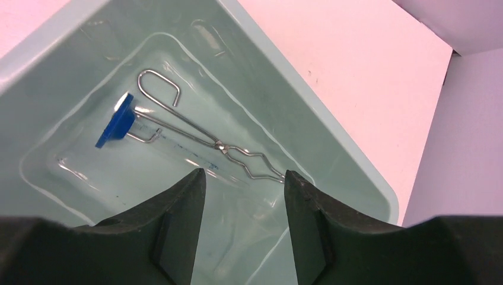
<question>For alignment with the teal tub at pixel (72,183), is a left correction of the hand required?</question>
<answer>yes</answer>
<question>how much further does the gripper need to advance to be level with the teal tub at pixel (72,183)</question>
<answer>The remaining forward travel before the fingers are even with the teal tub at pixel (72,183) is 0.052 meters.</answer>
